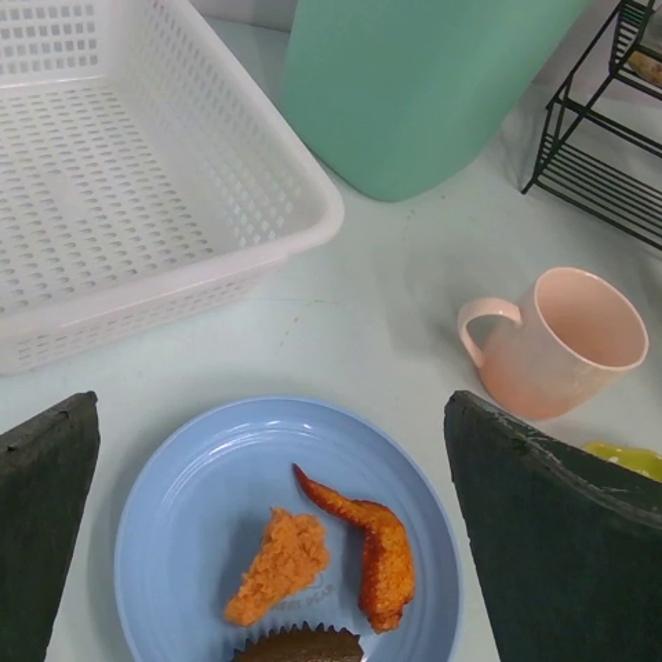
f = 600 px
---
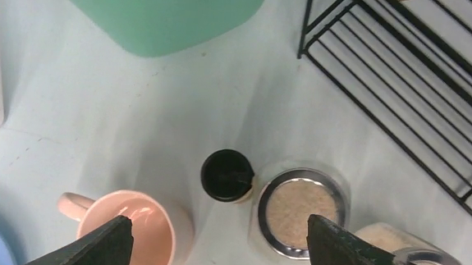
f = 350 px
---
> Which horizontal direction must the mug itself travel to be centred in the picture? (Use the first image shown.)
left
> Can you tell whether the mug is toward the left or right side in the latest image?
left
